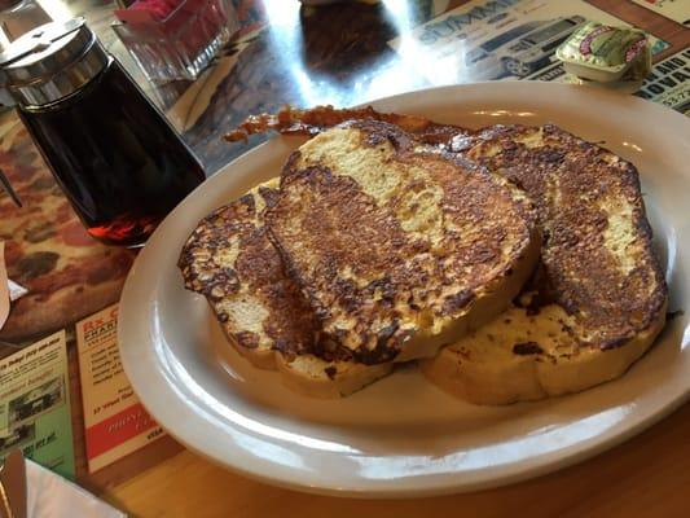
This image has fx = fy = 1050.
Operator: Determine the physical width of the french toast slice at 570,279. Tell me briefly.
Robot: Close to 105 millimeters.
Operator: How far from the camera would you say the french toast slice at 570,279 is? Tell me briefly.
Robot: Depth: 429 millimeters.
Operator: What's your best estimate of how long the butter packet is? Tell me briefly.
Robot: Maybe 47 millimeters.
